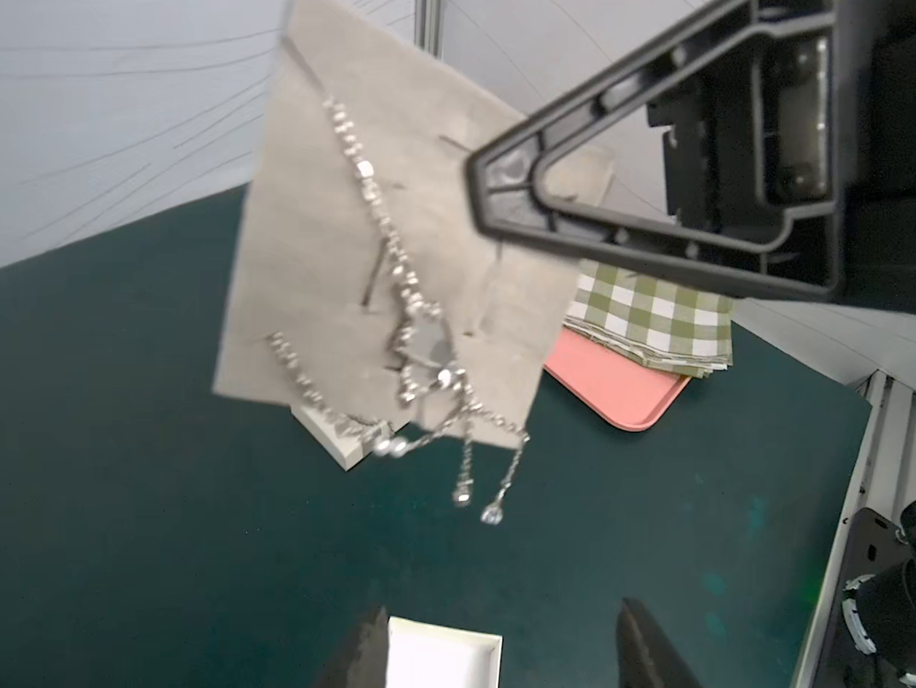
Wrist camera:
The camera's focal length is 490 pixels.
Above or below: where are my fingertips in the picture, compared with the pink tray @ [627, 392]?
below
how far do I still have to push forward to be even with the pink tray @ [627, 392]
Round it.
36 centimeters
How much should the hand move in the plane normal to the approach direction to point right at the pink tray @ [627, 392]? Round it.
right by 12 centimeters; down by 16 centimeters
